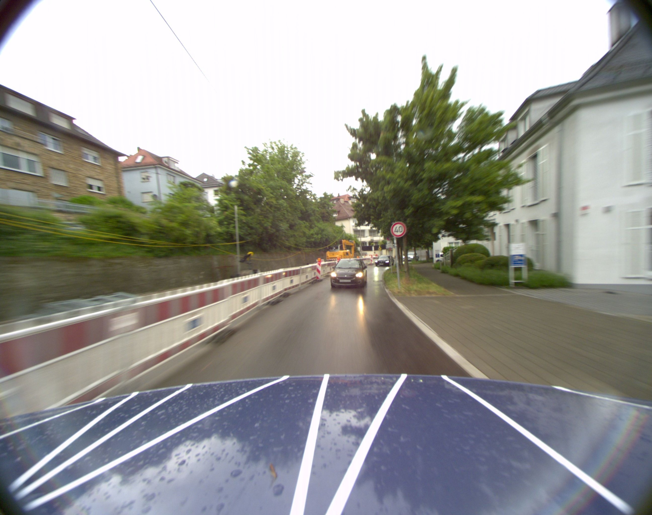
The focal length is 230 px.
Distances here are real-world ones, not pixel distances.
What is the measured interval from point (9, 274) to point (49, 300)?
125cm

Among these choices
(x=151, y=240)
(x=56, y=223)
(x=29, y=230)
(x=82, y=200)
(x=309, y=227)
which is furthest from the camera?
(x=309, y=227)

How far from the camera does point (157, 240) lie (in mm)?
12505

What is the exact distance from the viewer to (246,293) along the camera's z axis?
5.86 m

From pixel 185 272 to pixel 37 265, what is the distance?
6.53m

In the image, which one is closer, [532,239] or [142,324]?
[142,324]

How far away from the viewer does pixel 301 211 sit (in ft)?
123

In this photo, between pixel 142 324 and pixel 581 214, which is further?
pixel 581 214

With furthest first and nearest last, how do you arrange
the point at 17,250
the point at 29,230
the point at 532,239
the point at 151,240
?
the point at 151,240 → the point at 532,239 → the point at 29,230 → the point at 17,250

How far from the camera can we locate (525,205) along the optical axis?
11.4 metres

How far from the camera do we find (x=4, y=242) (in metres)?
7.27

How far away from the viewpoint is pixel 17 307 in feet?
23.7

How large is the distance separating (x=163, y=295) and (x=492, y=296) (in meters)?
15.4

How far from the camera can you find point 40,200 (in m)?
18.5

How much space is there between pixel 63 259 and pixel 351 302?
10916 millimetres

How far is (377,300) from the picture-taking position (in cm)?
856

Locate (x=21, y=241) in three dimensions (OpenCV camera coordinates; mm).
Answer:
(-10262, -623, 7689)

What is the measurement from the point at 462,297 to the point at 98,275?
14.6 metres

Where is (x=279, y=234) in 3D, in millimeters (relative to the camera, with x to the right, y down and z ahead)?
(-5256, -2822, 25425)

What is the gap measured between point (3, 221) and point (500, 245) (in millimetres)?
23100

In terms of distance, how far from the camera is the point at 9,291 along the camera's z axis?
7107 millimetres

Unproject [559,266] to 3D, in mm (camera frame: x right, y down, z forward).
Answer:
(8829, 265, 8695)

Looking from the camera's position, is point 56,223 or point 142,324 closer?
point 142,324
